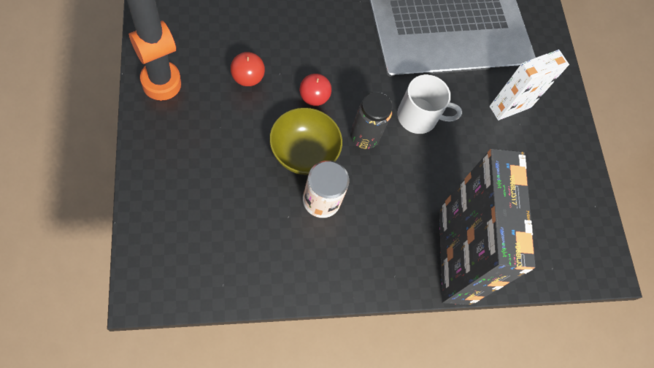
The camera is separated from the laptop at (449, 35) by 137 cm.
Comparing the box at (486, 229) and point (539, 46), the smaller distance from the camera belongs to the box at (486, 229).
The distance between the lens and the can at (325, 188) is 108 cm.
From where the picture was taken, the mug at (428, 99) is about 130 cm away.
